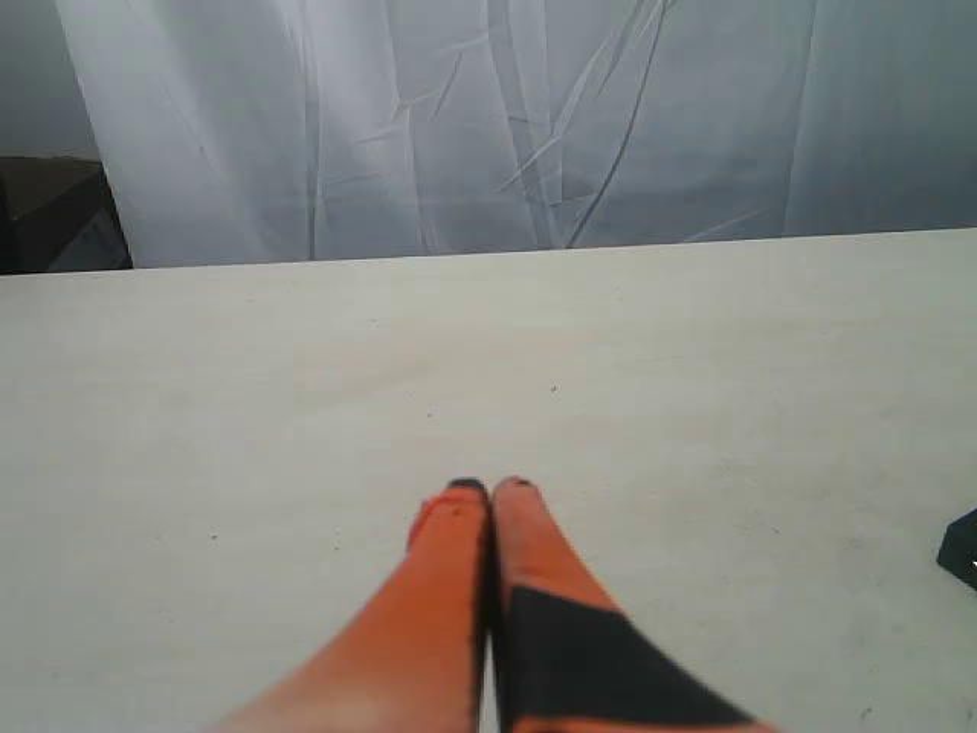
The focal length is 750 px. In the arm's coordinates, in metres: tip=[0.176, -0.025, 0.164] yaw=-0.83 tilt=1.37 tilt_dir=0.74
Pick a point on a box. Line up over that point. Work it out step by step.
Box: at (962, 544)
Where the gripper would land: below the picture
Gap right in the picture ≈ 0.215 m
Gap up in the picture ≈ 0.161 m
Picture right, in the arm's axes = (cos(yaw), sin(yaw)) = (cos(-0.83), sin(-0.83)) = (0.675, -0.738)
Picture up, in the arm's axes = (-sin(yaw), cos(yaw)) = (0.738, 0.675)
Move = gap right × picture right + gap up × picture up = 0.215 × (0.675, -0.738) + 0.161 × (0.738, 0.675) = (0.264, -0.050) m
Goal = tip + move = (0.176, -0.025) + (0.264, -0.050) = (0.440, -0.075) m
Distance to move = √(0.264² + (-0.050)²) = 0.269 m
Lined up already (within 0.02 m)? 0.269 ≥ 0.02, so no
